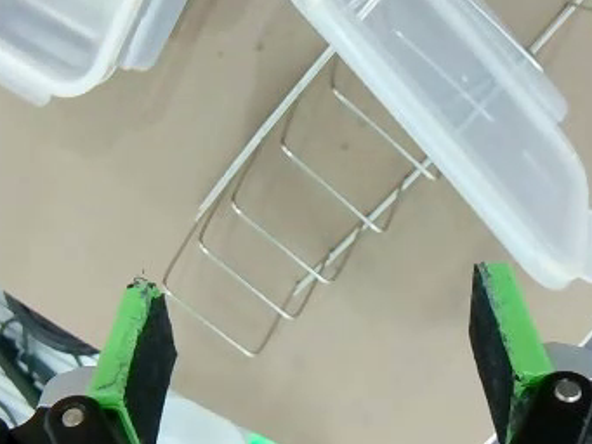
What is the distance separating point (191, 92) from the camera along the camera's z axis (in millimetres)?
409

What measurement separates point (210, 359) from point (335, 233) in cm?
15.2

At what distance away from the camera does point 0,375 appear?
874mm

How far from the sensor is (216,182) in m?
0.430

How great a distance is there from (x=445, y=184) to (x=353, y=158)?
0.201 ft

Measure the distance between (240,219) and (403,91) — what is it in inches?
8.65

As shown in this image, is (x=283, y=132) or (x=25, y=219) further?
(x=25, y=219)

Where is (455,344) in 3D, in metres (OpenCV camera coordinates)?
(0.113, 0.089, 0.436)

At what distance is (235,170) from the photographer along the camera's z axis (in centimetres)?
42.0

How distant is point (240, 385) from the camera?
489mm

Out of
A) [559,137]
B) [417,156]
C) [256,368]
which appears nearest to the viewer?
[559,137]

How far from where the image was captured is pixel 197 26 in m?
0.390

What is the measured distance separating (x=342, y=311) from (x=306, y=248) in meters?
0.053

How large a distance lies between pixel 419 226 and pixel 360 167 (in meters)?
0.055

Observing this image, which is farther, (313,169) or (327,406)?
(327,406)

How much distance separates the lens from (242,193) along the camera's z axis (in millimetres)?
427

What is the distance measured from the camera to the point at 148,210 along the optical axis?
450mm

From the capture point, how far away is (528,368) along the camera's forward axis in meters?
0.102

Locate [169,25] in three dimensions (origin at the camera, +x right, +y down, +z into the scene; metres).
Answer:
(-0.081, -0.122, 0.376)

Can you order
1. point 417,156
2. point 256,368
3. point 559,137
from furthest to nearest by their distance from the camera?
1. point 256,368
2. point 417,156
3. point 559,137

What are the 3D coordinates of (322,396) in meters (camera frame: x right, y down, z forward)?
(0.019, 0.136, 0.477)

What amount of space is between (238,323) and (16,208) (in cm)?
20.2
